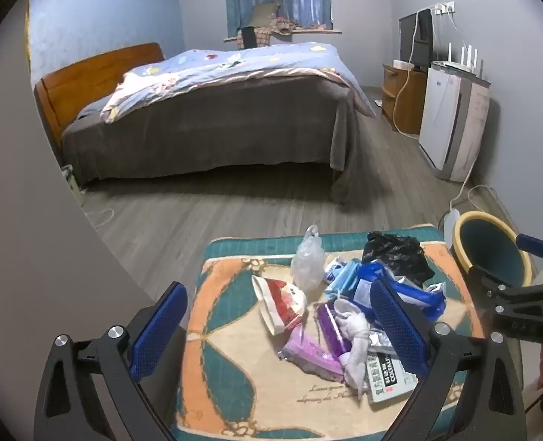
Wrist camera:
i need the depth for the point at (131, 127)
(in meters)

about 0.927 meters

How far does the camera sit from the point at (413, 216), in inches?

about 30.4 inches

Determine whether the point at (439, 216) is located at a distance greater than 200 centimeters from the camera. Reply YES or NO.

NO

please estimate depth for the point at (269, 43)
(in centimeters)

about 237.7 centimeters

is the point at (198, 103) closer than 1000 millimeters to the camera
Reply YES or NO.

YES

